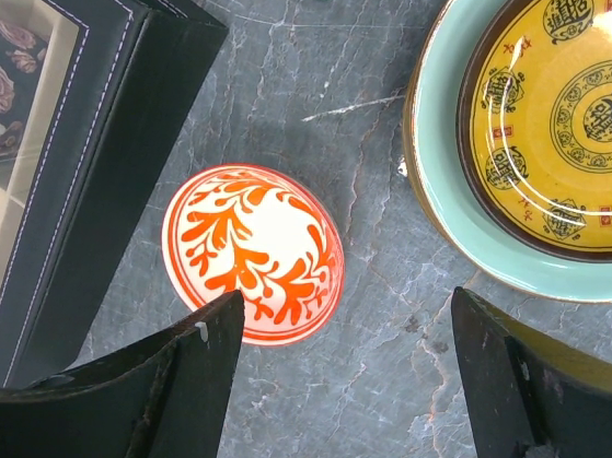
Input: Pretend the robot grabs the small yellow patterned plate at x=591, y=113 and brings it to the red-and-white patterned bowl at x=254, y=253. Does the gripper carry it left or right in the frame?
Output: Left.
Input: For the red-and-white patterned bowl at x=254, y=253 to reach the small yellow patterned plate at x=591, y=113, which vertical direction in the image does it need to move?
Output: Up.
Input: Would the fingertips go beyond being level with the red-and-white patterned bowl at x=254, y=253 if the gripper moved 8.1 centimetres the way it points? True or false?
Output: False.
